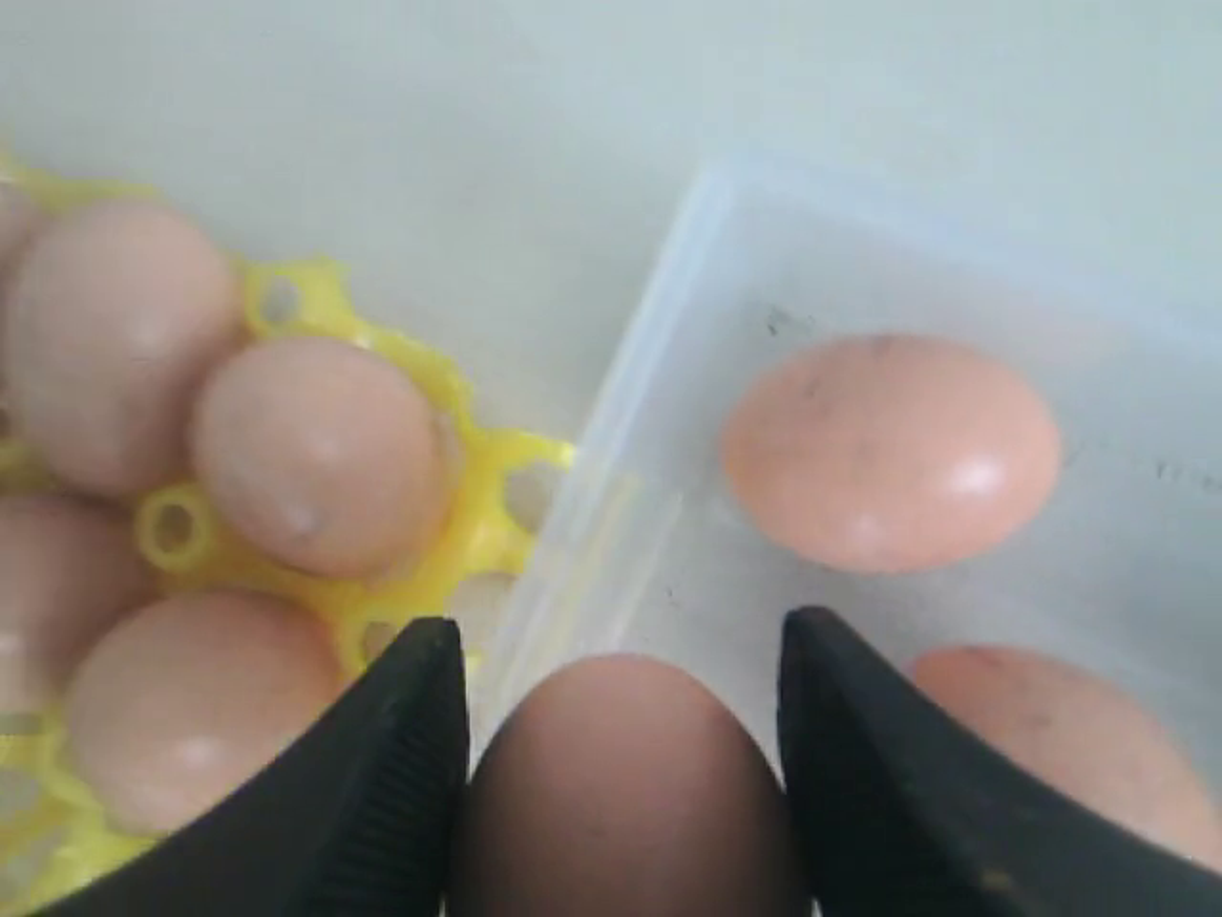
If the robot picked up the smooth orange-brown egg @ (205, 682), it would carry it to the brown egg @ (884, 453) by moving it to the right in the frame.
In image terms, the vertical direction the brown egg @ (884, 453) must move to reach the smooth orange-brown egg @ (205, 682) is down.
